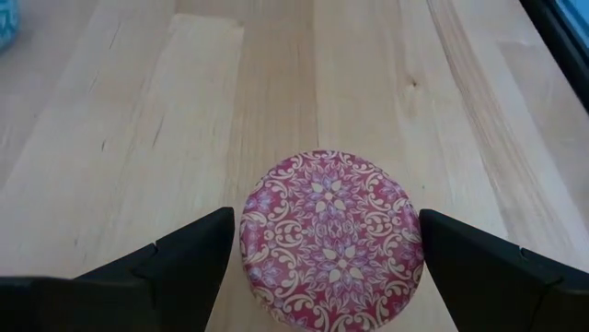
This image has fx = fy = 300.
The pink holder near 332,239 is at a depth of 95 mm.
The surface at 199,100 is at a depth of 164 mm.
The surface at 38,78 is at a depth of 158 mm.
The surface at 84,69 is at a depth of 165 mm.
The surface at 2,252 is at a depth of 116 mm.
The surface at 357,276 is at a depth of 91 mm.
